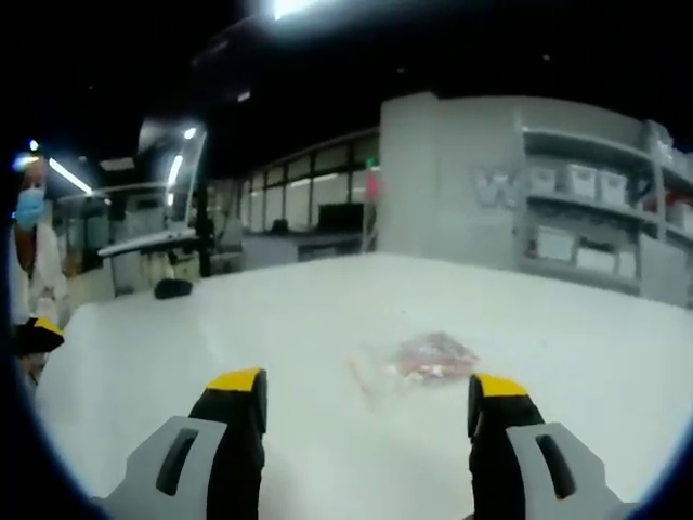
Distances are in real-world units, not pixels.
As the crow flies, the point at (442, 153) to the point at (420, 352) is 3336 millimetres.
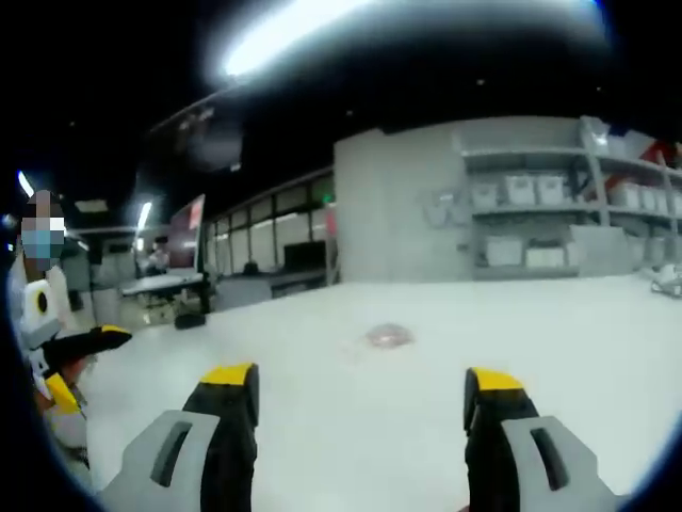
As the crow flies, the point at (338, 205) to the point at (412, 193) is 1259 millimetres.
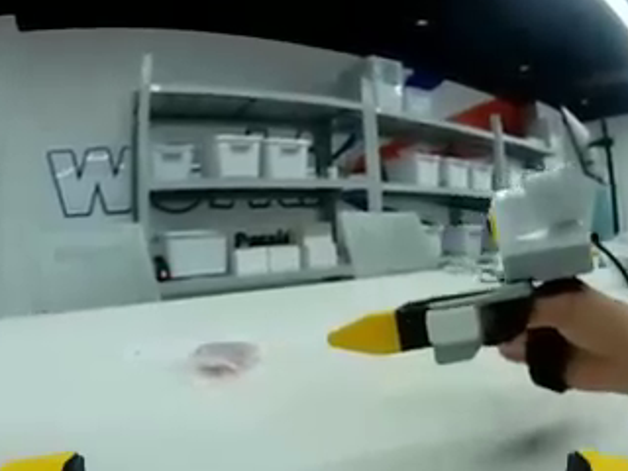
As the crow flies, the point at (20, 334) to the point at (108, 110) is 2957 millimetres.
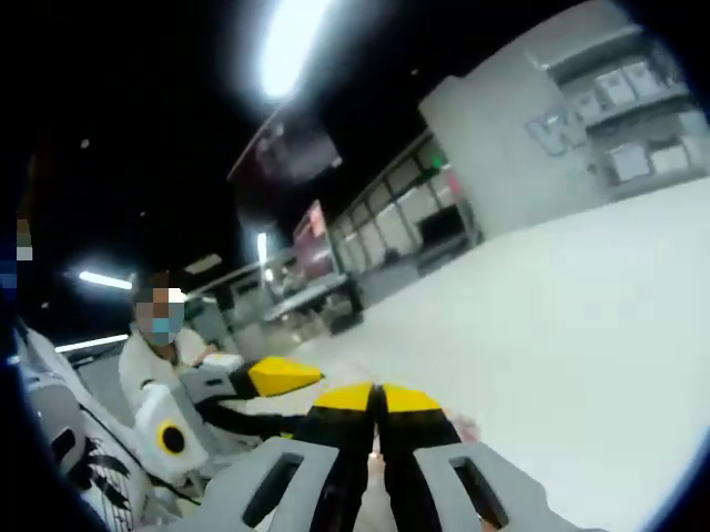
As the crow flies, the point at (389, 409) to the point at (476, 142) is 3660 millimetres.
